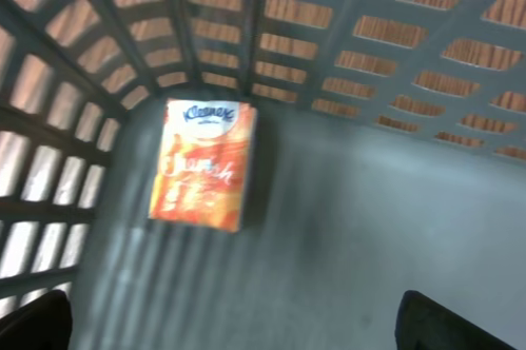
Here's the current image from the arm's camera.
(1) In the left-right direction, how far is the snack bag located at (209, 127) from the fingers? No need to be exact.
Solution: left by 0.01 m
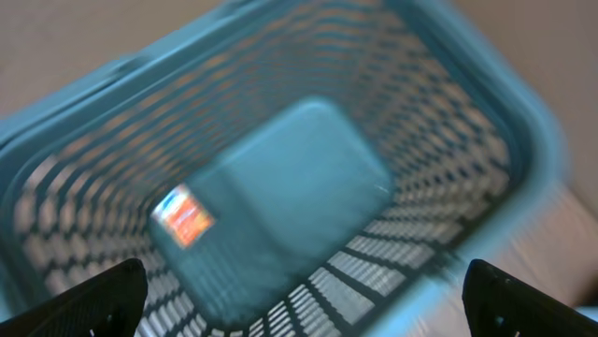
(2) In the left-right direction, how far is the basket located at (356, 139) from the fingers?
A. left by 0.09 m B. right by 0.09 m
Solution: B
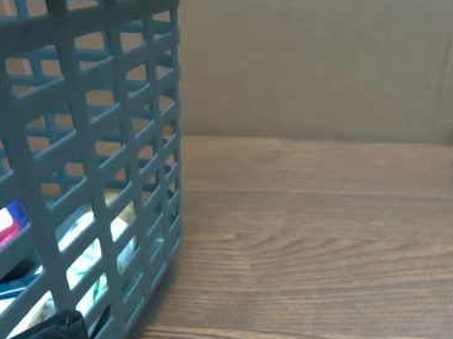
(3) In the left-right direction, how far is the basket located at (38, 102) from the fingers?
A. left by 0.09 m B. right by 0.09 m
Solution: A
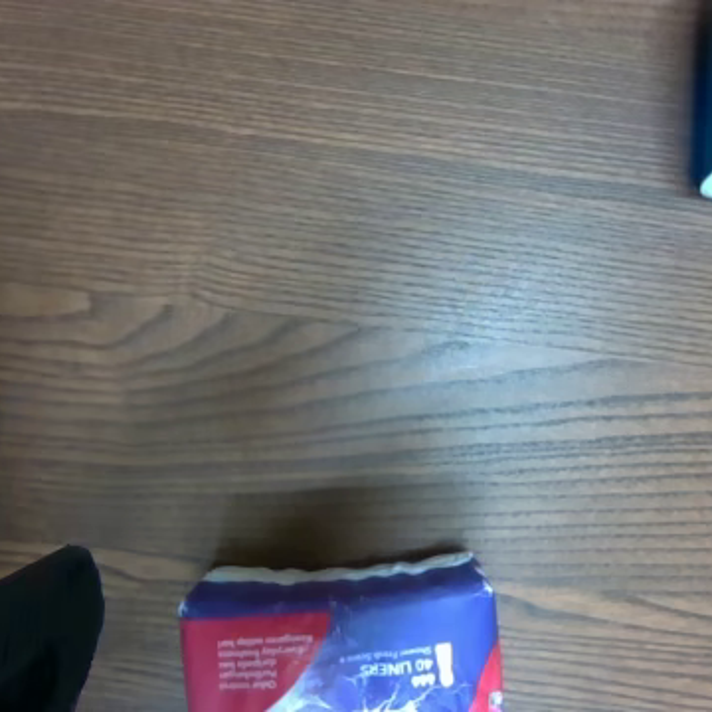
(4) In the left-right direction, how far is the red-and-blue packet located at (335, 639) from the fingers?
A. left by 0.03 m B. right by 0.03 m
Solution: A
